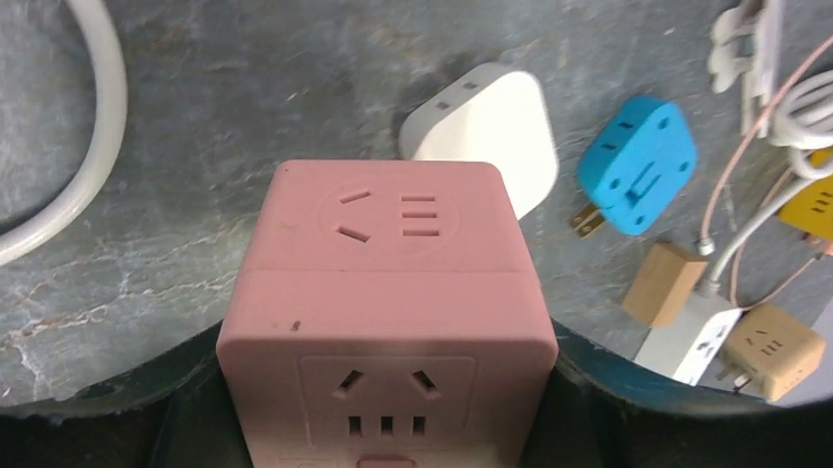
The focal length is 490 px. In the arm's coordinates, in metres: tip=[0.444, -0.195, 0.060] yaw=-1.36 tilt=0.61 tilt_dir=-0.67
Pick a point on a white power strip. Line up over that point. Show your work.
White power strip: at (480, 122)
Going straight down, the gripper lands at: (328, 227)
Offset right in the image: about 0.054 m
Offset up in the image: about 0.038 m
Image right, in the arm's axes = (cos(yaw), sin(yaw)) = (cos(-1.36), sin(-1.36)) = (0.209, -0.978)
Image up, in the arm's axes = (-sin(yaw), cos(yaw)) = (0.978, 0.209)
Move = offset right * image right + offset up * image up = 0.054 * (0.209, -0.978) + 0.038 * (0.978, 0.209) = (0.048, -0.045) m
New position = tip + move = (0.444, -0.195) + (0.048, -0.045) = (0.492, -0.240) m
Length of the move = sqrt(0.048^2 + (-0.045)^2) = 0.066 m
Lined up already (within 0.02 m)? 0.066 >= 0.02, so no
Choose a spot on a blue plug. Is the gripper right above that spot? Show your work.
Blue plug: at (638, 162)
Going straight down, the gripper lands at: (328, 227)
Offset right in the image: about 0.151 m
Offset up in the image: about 0.004 m
Image right, in the arm's axes = (cos(yaw), sin(yaw)) = (cos(-1.36), sin(-1.36)) = (0.209, -0.978)
Image up, in the arm's axes = (-sin(yaw), cos(yaw)) = (0.978, 0.209)
Move = offset right * image right + offset up * image up = 0.151 * (0.209, -0.978) + 0.004 * (0.978, 0.209) = (0.035, -0.147) m
New position = tip + move = (0.444, -0.195) + (0.035, -0.147) = (0.479, -0.342) m
Length of the move = sqrt(0.035^2 + (-0.147)^2) = 0.151 m
Lined up (within 0.02 m)? 0.151 >= 0.02, so no
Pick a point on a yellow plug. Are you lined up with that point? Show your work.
Yellow plug: at (824, 210)
Going straight down, the gripper lands at: (328, 227)
Offset right in the image: about 0.373 m
Offset up in the image: about -0.071 m (measured in the arm's xy plane; from this camera angle, the point appears above the landing spot)
Image right, in the arm's axes = (cos(yaw), sin(yaw)) = (cos(-1.36), sin(-1.36)) = (0.209, -0.978)
Image up, in the arm's axes = (-sin(yaw), cos(yaw)) = (0.978, 0.209)
Move = offset right * image right + offset up * image up = 0.373 * (0.209, -0.978) + (-0.071) * (0.978, 0.209) = (0.009, -0.380) m
New position = tip + move = (0.444, -0.195) + (0.009, -0.380) = (0.453, -0.575) m
Length of the move = sqrt(0.009^2 + (-0.380)^2) = 0.380 m
Lined up (within 0.02 m)? 0.380 >= 0.02, so no
